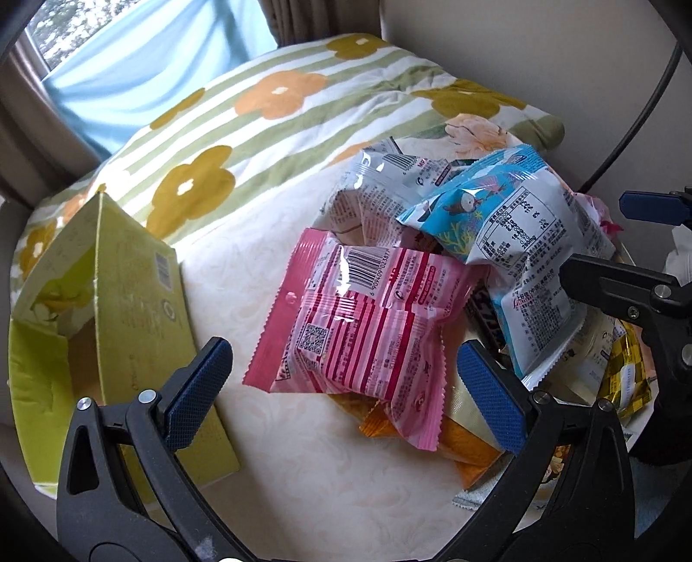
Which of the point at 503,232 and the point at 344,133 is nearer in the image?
the point at 503,232

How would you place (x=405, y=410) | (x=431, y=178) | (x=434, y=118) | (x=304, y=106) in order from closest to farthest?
(x=405, y=410), (x=431, y=178), (x=434, y=118), (x=304, y=106)

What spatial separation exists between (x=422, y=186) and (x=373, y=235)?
0.05 m

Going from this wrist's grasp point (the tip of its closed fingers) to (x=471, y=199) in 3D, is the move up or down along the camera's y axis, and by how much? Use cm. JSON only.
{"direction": "up", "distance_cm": 7.0}

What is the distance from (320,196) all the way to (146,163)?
0.79m

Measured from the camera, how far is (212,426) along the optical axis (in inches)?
6.37

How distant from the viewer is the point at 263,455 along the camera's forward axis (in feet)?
0.58

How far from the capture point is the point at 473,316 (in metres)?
0.18

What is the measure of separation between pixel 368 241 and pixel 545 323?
0.434 ft

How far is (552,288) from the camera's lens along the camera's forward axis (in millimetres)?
103

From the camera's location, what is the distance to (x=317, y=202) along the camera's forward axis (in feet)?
0.87

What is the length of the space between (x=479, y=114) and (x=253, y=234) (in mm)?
509

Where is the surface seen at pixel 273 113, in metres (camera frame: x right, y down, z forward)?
(-0.197, -0.417, 0.624)

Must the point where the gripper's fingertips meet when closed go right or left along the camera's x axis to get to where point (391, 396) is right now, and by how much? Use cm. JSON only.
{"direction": "right", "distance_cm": 2.3}

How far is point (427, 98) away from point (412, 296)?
22.71 inches

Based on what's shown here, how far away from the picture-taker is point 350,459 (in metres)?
0.17

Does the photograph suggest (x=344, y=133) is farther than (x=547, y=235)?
Yes

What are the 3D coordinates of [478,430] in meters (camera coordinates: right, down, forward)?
(0.080, 0.100, 0.125)

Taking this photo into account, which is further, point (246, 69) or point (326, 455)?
point (246, 69)

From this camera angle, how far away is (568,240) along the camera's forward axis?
96mm

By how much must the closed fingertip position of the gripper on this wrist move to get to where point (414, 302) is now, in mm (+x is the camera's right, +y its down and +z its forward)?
(36, -16, 7)

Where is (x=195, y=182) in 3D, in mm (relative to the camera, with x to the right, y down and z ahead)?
(-379, -213, 572)

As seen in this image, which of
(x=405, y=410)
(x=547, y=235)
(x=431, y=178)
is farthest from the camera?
(x=431, y=178)

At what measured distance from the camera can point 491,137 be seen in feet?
0.87

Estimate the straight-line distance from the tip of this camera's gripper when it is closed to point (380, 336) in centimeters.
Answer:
1.8

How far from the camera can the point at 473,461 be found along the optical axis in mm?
121

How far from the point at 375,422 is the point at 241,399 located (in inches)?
4.86
